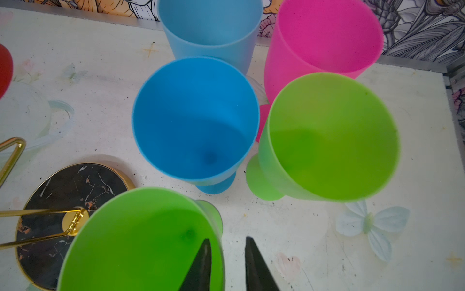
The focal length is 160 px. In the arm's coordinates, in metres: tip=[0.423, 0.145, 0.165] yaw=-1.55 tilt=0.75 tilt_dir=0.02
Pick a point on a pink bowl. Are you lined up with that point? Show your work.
Pink bowl: at (327, 33)
Where the gripper would land if lowered straight down: (226, 247)
Error right in the picture ≈ 0.102 m
Error up in the picture ≈ 0.173 m
Picture right, in the arm's axes = (cos(yaw), sin(yaw)) = (cos(-1.55), sin(-1.55)) = (0.021, -1.000)
Picture up, in the arm's axes = (-sin(yaw), cos(yaw)) = (1.000, 0.021)
Move = error right · picture right + error up · picture up = 0.102 · (0.021, -1.000) + 0.173 · (1.000, 0.021) = (0.175, -0.098) m
New position = tip + move = (0.423, 0.145) + (0.175, -0.098) = (0.598, 0.047) m
Length of the move = √(0.175² + (-0.098)²) = 0.201 m
Lined up (within 0.02 m)? 0.201 ≥ 0.02, so no
